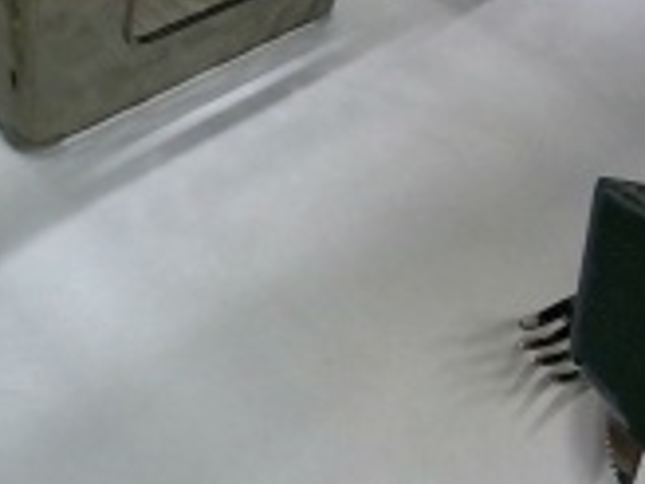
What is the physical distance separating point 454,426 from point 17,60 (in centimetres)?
15.6

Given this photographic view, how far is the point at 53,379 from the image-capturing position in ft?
0.702

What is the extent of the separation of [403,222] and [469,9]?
132mm

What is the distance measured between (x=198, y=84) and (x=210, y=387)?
0.117 meters

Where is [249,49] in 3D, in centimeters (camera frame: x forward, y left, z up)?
(31.0, 2.7, 7.1)

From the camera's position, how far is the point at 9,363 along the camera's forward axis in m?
0.212

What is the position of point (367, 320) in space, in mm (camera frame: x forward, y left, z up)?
(255, -12, -22)

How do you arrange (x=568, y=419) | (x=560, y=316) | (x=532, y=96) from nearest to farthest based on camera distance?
1. (x=568, y=419)
2. (x=560, y=316)
3. (x=532, y=96)

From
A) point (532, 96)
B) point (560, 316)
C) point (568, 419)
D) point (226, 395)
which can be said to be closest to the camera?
point (226, 395)

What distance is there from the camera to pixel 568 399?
0.258 metres

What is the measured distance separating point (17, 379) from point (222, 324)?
0.190ft

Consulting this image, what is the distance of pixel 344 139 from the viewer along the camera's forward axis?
11.76 inches

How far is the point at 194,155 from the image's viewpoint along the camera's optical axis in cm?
27.5

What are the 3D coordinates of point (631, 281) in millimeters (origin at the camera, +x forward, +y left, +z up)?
(95, -31, -4)

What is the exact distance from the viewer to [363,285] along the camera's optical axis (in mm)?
263

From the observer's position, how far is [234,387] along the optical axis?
228mm

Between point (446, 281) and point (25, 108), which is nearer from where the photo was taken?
point (25, 108)

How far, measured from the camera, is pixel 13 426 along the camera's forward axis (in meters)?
0.203

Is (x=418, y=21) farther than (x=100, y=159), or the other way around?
(x=418, y=21)

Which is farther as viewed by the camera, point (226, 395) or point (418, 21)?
point (418, 21)

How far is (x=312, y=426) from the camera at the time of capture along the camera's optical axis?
22.9 cm

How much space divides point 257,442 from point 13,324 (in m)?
0.071

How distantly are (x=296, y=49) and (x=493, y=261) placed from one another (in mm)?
108
